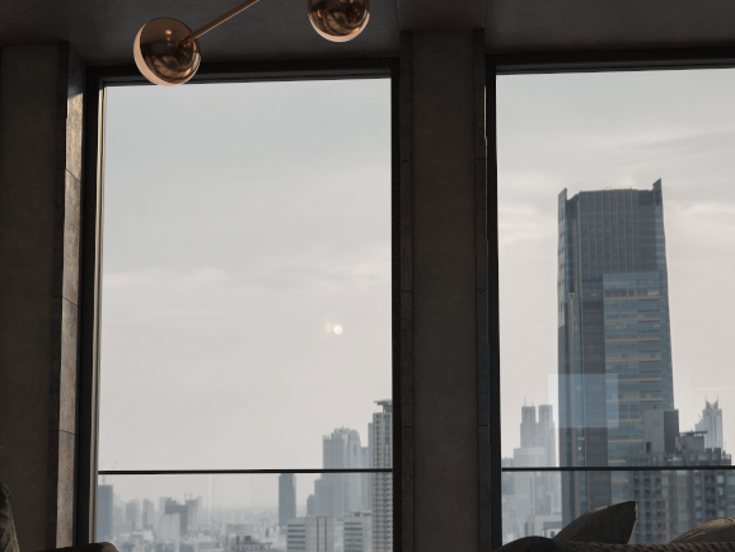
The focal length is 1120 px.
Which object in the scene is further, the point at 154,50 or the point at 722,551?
the point at 154,50

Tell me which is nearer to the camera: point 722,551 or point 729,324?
point 722,551

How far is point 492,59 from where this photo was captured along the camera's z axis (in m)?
5.50

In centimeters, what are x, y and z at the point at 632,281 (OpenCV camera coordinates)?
(123, 3, 524)

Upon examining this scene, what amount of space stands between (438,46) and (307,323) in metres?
1.40

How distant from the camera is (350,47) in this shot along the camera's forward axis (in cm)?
547

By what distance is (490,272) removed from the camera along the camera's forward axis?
526 cm

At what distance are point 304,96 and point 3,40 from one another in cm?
140

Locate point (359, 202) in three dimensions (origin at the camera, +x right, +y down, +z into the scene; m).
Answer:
(-0.04, -0.34, 5.43)

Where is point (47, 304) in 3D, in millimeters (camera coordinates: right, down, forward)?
(-1451, 135, 5165)

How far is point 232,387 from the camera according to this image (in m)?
5.28

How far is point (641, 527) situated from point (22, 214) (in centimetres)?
317

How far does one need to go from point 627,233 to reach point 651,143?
448 millimetres

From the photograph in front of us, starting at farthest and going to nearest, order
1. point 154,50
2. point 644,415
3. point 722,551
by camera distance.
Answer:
1. point 644,415
2. point 154,50
3. point 722,551

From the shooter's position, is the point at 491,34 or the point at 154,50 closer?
the point at 154,50

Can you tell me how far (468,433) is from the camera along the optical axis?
16.0 ft

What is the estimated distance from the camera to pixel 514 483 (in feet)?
16.6

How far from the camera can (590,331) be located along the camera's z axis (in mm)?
5197

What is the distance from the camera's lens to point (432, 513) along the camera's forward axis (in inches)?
189

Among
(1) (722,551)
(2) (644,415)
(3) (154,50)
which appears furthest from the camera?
(2) (644,415)

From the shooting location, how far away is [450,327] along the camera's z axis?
499 cm

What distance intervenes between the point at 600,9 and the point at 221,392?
241 centimetres

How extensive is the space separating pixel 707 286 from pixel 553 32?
136 cm
